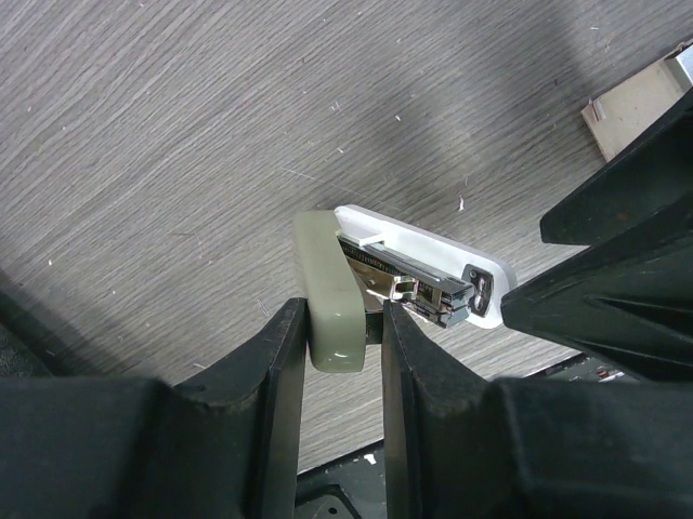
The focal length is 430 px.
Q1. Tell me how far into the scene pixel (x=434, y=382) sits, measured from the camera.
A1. 7.8 centimeters, roughly.

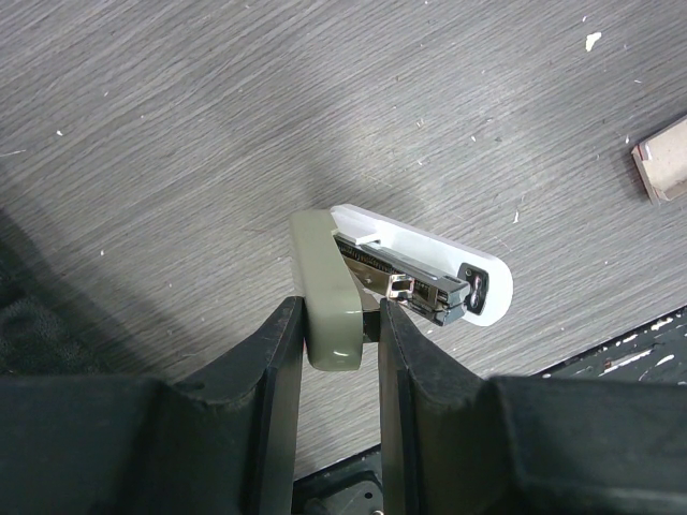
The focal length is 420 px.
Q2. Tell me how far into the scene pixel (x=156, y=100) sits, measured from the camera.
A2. 23.6 centimeters, roughly.

